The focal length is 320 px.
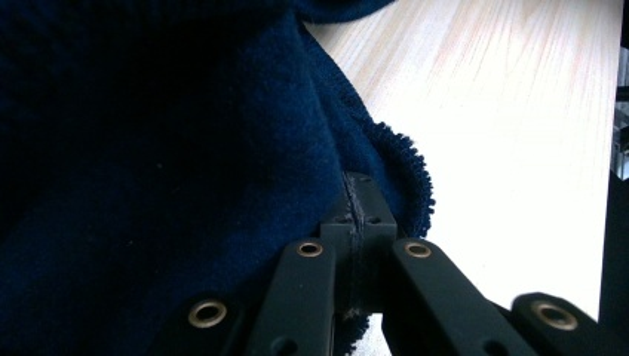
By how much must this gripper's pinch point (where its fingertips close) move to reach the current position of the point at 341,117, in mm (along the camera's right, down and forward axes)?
(-1, -27, -9)

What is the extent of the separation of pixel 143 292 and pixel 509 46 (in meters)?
0.203

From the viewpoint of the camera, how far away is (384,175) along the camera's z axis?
0.108 m

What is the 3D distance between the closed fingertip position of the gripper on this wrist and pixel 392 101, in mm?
55

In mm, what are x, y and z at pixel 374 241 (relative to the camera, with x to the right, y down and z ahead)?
(15, 15, 78)

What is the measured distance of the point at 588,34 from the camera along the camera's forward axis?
0.198 meters

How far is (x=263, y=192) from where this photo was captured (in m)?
0.082

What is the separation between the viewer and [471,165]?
0.141 meters

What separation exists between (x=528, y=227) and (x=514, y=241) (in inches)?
0.45

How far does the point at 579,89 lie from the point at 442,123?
99 millimetres

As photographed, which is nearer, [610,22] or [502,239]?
[502,239]

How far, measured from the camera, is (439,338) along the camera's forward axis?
51 mm

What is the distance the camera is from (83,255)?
7.6cm

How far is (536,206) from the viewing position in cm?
14.3

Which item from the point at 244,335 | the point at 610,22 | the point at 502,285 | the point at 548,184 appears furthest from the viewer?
the point at 610,22

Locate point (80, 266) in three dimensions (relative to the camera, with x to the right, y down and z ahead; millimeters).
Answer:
(-55, 21, 75)

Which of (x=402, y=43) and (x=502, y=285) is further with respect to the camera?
(x=402, y=43)

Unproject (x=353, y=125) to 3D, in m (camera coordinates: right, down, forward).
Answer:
(0.013, -0.018, 0.109)

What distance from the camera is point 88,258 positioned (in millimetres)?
76

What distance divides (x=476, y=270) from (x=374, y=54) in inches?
4.02

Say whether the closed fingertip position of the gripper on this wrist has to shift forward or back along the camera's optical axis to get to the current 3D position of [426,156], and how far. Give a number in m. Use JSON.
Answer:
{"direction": "forward", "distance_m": 0.022}

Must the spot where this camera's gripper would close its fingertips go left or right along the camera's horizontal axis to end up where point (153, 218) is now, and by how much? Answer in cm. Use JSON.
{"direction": "left", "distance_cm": 5.1}

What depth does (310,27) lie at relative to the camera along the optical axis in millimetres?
141

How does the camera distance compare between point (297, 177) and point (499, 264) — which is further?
point (499, 264)

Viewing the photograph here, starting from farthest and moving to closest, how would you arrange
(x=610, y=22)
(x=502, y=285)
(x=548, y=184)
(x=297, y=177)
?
(x=610, y=22), (x=548, y=184), (x=502, y=285), (x=297, y=177)

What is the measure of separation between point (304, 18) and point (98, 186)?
0.090 meters
